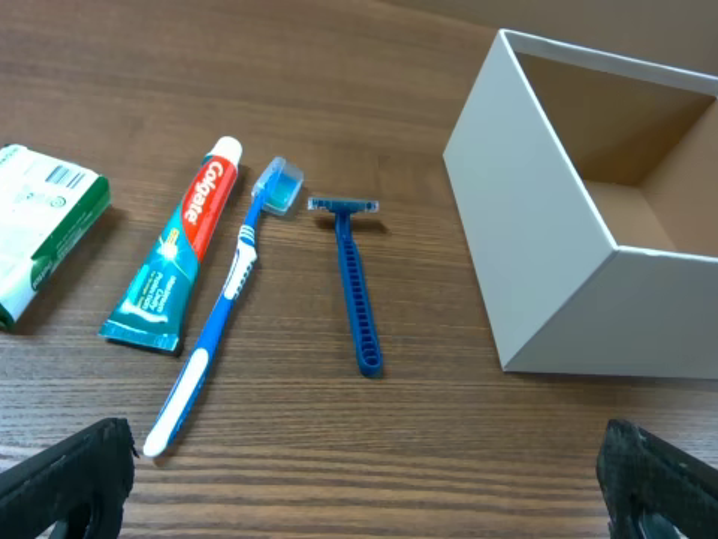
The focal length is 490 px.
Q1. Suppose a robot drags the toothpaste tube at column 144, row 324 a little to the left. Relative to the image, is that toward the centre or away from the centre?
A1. away from the centre

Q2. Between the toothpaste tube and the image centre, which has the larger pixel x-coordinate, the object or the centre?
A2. the centre

